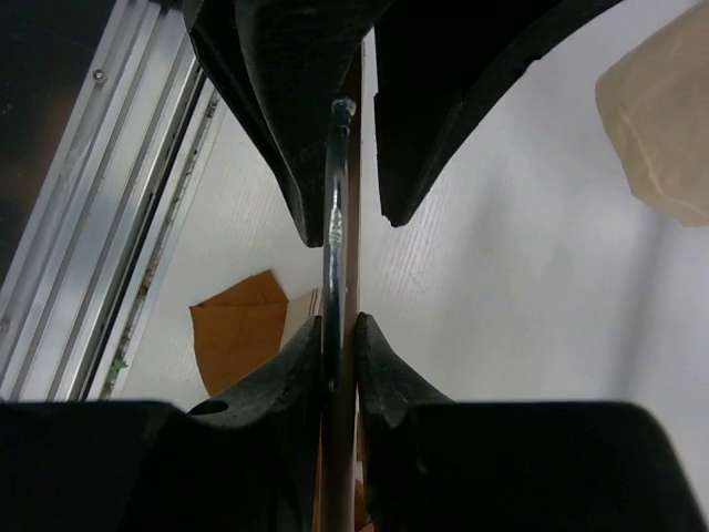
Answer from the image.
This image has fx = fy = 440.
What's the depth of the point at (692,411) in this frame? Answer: It's 0.388 meters away.
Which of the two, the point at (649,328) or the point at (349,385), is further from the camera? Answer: The point at (649,328) is further away.
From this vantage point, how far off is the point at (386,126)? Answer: 0.147 meters or so.
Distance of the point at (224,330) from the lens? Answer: 0.381 meters, roughly.
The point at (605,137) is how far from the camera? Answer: It's roughly 0.410 meters from the lens.
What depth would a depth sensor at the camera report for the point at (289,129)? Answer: I'd say 0.098 meters.
